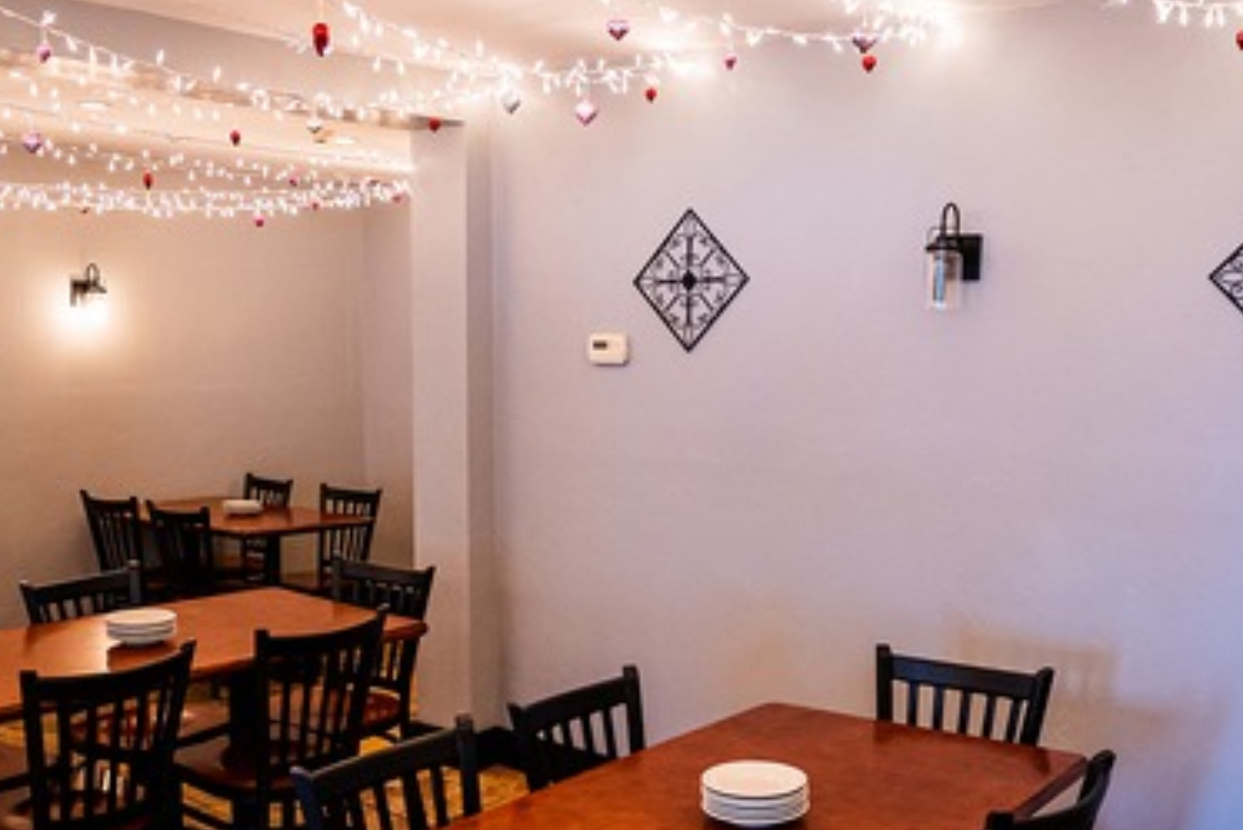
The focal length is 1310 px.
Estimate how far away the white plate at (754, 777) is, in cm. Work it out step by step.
Opposite edges: (700, 779), (809, 780)
Physical size ≈ 20.0 cm
Size in the image = √((809 − 700)² + (780 − 779)²) = 109 px
Depth = focal length × physical size / size in the image = 1310 × 20.0 / 109 = 240.4 cm
